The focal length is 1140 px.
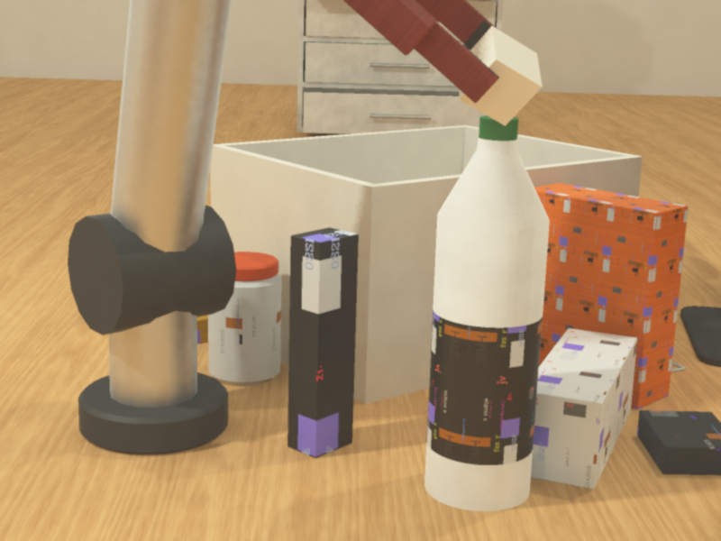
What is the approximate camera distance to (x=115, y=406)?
101.6 cm

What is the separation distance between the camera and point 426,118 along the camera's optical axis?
288.7cm

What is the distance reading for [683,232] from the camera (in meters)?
1.13

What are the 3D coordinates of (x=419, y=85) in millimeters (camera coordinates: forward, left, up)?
(3008, -156, 491)

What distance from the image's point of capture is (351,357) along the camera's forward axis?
1.01m

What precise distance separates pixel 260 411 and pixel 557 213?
0.36 metres

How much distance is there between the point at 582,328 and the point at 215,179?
449 mm

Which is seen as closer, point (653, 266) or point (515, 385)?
point (515, 385)

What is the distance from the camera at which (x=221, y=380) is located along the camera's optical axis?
1178mm

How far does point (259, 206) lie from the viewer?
124.1cm

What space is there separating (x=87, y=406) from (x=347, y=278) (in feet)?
0.85

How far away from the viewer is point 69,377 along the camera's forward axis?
1.18 m

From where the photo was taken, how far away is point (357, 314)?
44.26 inches

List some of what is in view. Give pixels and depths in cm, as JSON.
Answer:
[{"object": "bottle", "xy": [487, 329], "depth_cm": 87.6}, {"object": "jar", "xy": [248, 325], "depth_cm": 115.2}]

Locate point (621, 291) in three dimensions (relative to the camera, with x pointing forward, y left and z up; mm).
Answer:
(1132, -260, -21)

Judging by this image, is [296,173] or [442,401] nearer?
[442,401]

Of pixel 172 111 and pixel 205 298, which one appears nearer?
pixel 172 111

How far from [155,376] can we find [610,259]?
46.2cm
